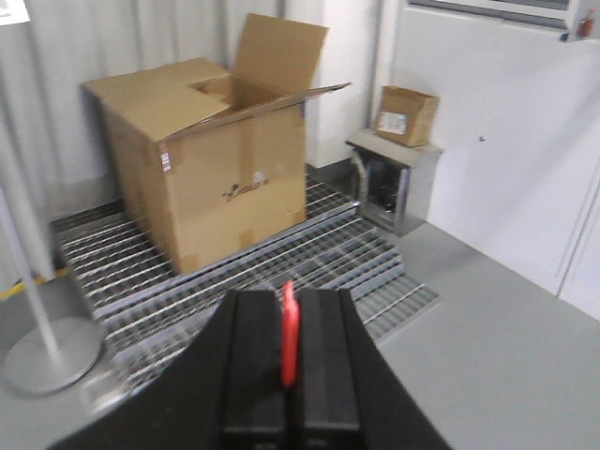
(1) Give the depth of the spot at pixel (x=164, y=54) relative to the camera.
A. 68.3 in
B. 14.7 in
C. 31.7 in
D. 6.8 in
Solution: A
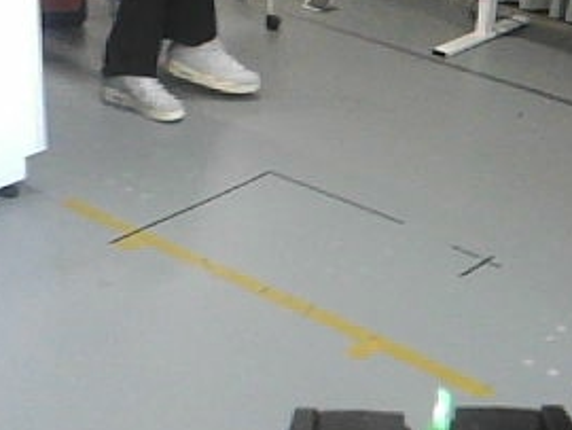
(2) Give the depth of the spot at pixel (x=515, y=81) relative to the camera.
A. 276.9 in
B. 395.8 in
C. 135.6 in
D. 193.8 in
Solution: C
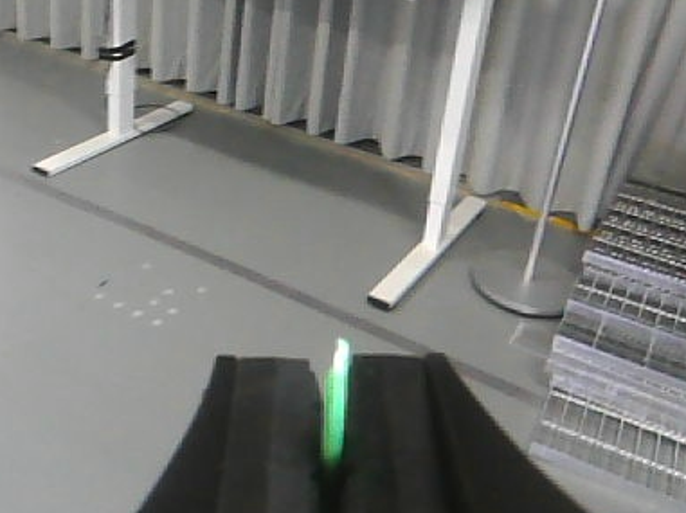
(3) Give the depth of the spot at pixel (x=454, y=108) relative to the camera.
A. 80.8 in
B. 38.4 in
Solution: A
